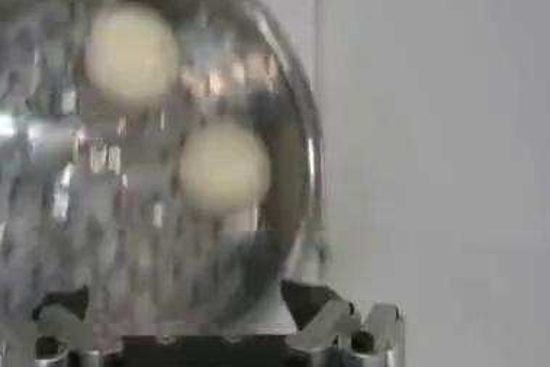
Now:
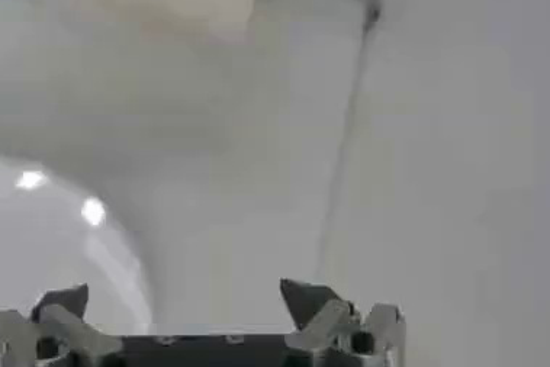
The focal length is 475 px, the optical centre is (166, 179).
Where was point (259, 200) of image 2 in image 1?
out of view
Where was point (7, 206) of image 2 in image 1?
out of view
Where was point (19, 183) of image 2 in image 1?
out of view
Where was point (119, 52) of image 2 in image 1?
hidden
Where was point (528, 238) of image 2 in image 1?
out of view
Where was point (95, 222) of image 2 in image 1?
out of view
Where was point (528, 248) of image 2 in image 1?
out of view
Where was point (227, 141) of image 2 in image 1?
out of view
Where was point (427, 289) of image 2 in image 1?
out of view
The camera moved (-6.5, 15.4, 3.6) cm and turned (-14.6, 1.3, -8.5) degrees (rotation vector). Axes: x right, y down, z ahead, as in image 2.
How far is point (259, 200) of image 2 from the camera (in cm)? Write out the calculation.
Same point in image 1: out of view, so can't triangulate
Estimated depth ≈ 50.2 cm
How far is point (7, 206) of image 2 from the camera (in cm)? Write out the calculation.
Same point in image 1: out of view, so can't triangulate
Estimated depth ≈ 39.2 cm
